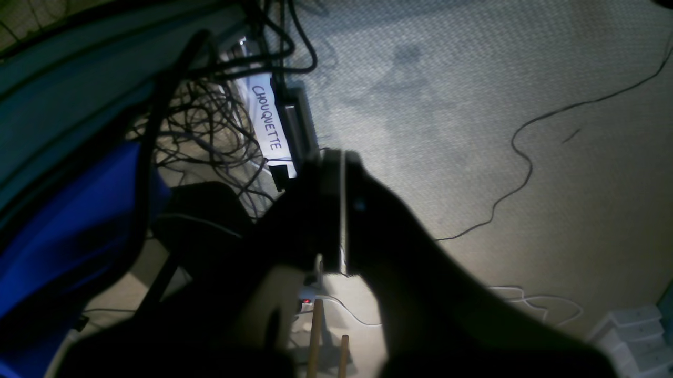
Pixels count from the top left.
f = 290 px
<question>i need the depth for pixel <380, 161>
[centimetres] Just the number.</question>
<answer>65.3</answer>
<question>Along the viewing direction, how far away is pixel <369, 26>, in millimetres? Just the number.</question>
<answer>498</answer>
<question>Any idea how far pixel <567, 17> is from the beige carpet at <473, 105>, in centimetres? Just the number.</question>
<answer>19.8</answer>
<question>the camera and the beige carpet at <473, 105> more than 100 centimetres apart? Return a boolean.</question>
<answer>false</answer>
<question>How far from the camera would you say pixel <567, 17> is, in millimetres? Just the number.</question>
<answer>490</answer>
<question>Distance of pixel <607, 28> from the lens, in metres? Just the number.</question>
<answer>0.501</answer>
